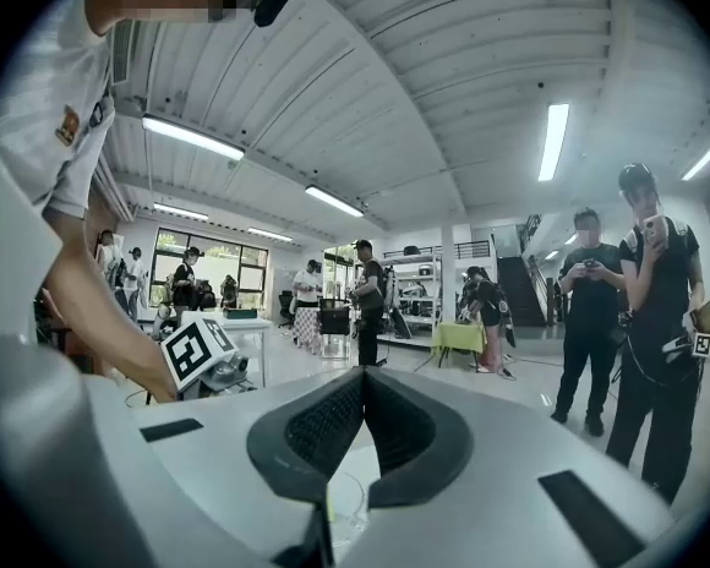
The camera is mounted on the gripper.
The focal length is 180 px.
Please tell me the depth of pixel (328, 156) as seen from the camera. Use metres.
2.22

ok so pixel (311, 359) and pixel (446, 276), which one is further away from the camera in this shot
pixel (446, 276)

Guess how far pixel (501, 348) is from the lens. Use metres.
2.03

